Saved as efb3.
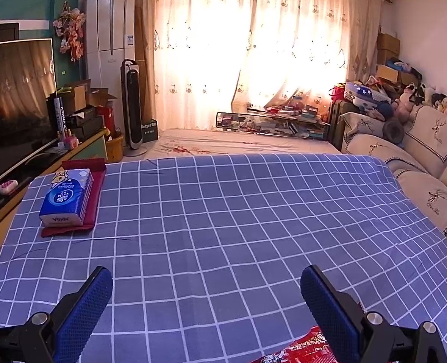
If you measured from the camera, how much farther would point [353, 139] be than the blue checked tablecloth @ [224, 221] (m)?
1.615

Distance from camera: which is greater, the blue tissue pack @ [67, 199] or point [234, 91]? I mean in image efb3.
point [234, 91]

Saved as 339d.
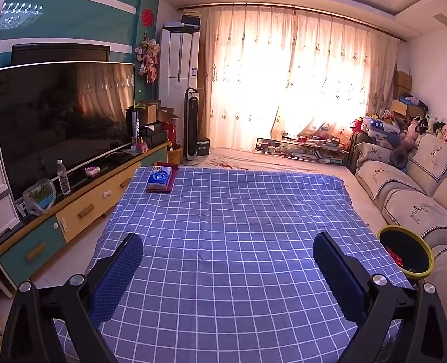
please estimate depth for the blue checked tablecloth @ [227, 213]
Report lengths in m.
0.475

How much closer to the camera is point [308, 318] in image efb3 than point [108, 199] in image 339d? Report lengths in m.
1.347

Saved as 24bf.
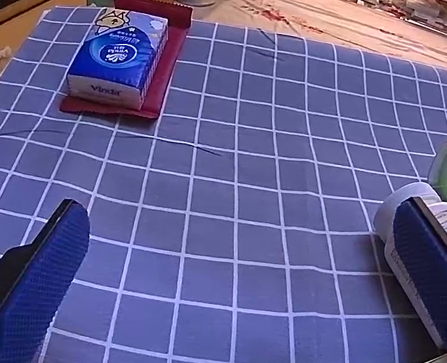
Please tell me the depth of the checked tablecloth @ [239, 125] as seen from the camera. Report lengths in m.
0.271

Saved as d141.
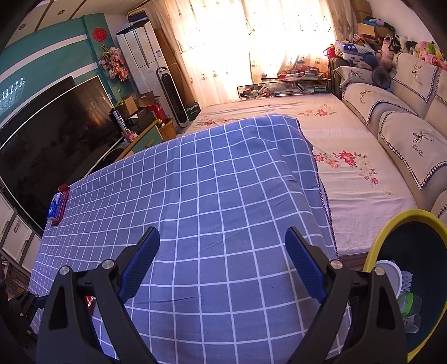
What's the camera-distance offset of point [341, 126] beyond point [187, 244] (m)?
0.937

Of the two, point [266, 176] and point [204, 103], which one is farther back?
point [204, 103]

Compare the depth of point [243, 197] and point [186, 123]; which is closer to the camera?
point [243, 197]

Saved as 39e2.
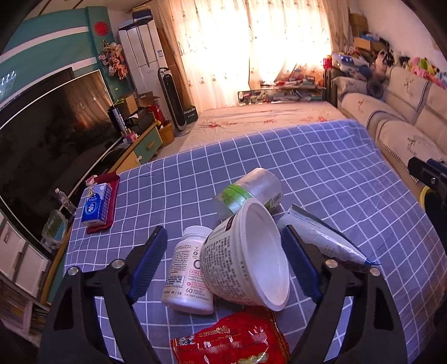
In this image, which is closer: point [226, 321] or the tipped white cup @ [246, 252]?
tipped white cup @ [246, 252]

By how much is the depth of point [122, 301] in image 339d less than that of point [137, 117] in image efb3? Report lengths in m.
1.927

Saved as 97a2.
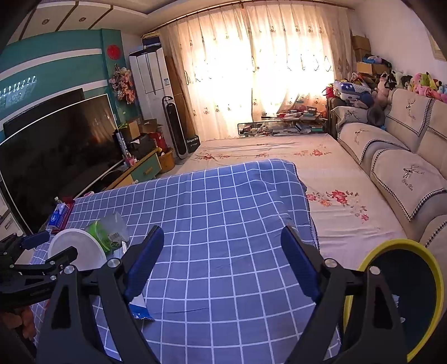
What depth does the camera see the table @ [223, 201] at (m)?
0.280

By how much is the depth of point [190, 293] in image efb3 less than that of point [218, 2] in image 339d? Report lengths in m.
2.059

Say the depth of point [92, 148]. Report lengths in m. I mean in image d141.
1.367

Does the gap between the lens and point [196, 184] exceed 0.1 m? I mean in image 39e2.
Yep.

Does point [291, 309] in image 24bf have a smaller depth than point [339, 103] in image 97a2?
Yep.

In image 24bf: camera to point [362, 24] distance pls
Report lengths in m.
1.893

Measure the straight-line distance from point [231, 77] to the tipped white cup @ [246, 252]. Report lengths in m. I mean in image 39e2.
2.658

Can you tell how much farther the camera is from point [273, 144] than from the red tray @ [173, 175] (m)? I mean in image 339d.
2.161

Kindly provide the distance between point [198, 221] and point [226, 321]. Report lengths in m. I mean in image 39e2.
0.131

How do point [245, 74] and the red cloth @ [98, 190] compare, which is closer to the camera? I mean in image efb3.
red cloth @ [98, 190]

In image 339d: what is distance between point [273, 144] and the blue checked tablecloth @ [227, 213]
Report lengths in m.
2.452

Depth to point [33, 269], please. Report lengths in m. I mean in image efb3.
0.159

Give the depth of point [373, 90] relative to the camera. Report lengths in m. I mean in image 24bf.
0.313

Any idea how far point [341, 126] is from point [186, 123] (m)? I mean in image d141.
1.919

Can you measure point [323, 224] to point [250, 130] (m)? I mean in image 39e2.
1.482

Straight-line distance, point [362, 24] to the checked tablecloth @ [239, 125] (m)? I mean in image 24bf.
1.928

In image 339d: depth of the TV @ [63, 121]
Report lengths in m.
1.195

